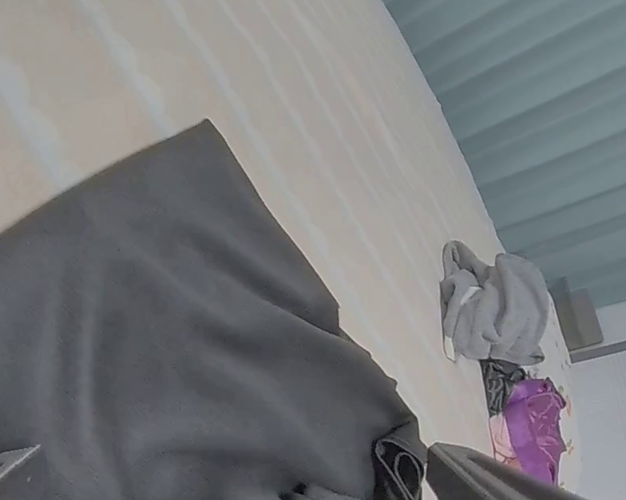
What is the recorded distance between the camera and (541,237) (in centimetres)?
164.6

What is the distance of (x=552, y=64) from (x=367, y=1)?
832mm

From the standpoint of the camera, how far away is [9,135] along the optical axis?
5.28 inches

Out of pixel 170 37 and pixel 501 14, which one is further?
pixel 501 14

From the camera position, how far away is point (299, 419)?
212 mm

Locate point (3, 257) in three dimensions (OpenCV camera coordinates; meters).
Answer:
(-0.102, 0.002, 0.114)

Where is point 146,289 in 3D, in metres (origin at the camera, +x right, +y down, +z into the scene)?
(-0.067, 0.016, 0.159)

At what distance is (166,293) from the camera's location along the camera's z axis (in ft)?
0.55

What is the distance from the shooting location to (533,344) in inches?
23.94

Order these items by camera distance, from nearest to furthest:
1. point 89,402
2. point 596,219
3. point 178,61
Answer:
point 89,402
point 178,61
point 596,219

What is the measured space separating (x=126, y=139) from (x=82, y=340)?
0.343ft

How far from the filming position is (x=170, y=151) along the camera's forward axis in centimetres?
19.8

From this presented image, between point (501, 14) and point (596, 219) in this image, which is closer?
point (501, 14)

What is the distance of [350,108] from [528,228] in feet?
4.73

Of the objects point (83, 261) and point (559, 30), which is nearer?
point (83, 261)

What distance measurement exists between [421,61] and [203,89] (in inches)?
56.71

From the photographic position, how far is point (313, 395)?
0.750 feet

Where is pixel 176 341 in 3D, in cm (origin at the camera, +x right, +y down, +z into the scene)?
(-5.6, 3.8, 16.3)

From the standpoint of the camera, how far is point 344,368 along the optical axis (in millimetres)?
263

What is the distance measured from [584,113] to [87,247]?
1.70 metres

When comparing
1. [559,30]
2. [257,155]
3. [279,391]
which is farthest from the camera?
[559,30]

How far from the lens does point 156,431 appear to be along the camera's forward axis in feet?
0.46

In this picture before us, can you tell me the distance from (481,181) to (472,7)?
25.67 inches
